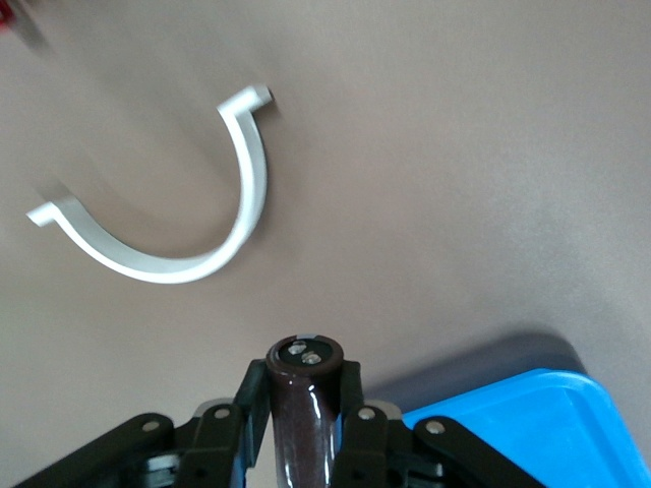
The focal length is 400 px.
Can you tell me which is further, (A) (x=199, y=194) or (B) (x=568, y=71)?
(A) (x=199, y=194)

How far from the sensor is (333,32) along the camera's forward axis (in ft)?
0.739

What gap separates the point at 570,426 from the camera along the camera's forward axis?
30.9cm

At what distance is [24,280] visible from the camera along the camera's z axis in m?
0.344

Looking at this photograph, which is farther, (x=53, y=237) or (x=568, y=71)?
(x=53, y=237)

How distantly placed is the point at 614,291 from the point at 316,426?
9.07 inches

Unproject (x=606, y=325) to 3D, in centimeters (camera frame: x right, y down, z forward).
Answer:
(19.4, 5.4, 27.2)

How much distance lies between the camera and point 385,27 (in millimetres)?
220

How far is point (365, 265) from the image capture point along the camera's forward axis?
284mm

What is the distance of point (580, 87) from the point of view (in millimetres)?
217

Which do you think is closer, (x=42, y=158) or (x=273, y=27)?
(x=273, y=27)

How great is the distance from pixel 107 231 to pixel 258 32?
191 mm

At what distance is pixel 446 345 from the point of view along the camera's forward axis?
300mm

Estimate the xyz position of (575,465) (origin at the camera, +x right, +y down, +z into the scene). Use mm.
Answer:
(204, 180, 324)

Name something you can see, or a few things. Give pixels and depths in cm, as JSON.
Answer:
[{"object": "electrolytic capacitor", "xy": [304, 408], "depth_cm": 14.3}, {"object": "white C-shaped clip", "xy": [173, 270], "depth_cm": 28.8}]

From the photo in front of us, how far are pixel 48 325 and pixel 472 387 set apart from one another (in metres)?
0.380

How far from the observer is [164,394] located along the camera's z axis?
1.231ft

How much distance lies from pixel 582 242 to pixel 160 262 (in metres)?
0.297
